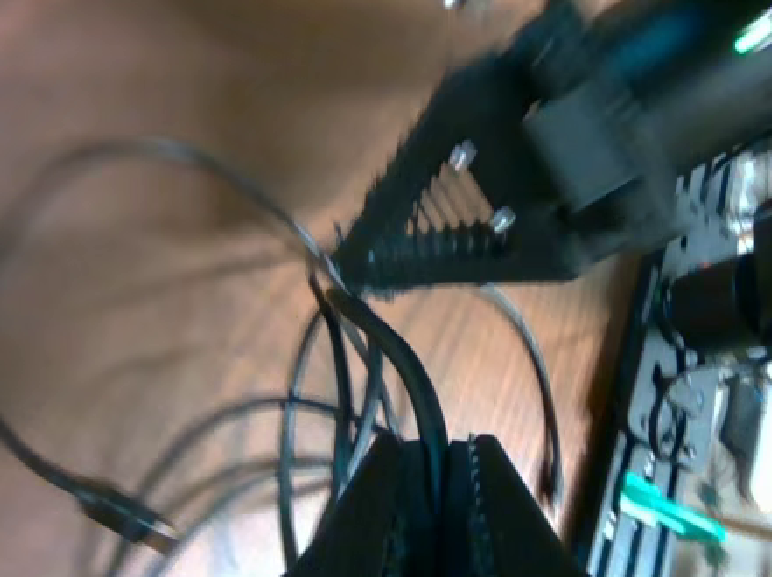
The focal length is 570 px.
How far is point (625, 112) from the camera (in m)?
0.13
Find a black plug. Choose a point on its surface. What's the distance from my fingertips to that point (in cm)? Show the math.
Where the fingertips would meet: at (436, 471), depth ≈ 9.5 cm
Black plug: at (112, 507), depth ≈ 23.9 cm
Forward = object depth − fingertip depth = 23.9 − 9.5 = 14.4 cm
Right of the fingertips ≈ -13.9 cm
Down from the fingertips ≈ 6.7 cm
Straight-line distance = √(forward² + right² + down²) = √(14.4² + (-13.9)² + 6.7²) = 21.1 cm
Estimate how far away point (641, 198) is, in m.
0.14
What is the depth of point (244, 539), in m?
0.26
